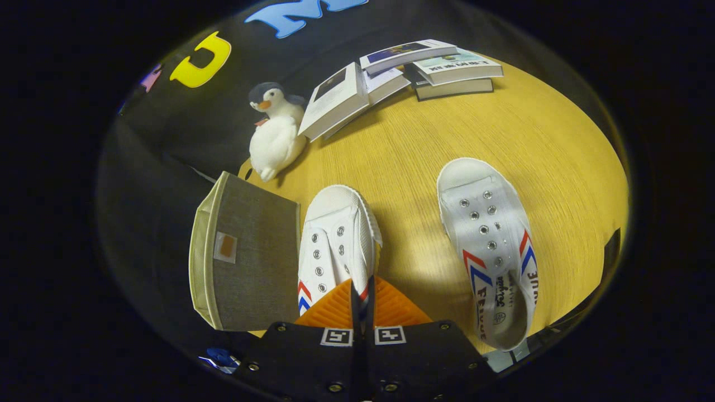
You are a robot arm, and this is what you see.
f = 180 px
From the grey storage box @ (251, 251) to the surface at (468, 226) it is 27.1 centimetres.
In the real scene, the surface at (472, 116) and the surface at (273, 111) are separated by 47.5 centimetres, point to point.
The estimated depth of the surface at (468, 226) from the camera is 15.4 centimetres.
A straight line from the surface at (261, 317) to the surface at (377, 133) would be 39.7 centimetres long.
The distance from the camera to the grey storage box @ (251, 251) is 21.8 centimetres.
